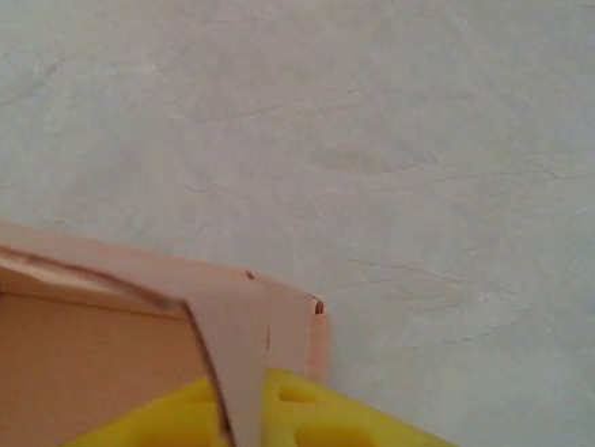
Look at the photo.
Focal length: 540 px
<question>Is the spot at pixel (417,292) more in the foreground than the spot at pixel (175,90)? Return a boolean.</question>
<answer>True</answer>
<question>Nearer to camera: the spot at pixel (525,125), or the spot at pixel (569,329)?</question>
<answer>Closer: the spot at pixel (569,329)</answer>
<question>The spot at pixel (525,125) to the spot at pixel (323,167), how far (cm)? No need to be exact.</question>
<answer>Roughly 10 centimetres in a straight line.</answer>
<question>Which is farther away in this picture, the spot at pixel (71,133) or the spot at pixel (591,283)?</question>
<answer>My answer is the spot at pixel (71,133).</answer>
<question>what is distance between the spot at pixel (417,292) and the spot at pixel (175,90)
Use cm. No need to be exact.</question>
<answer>I get 16 centimetres.</answer>
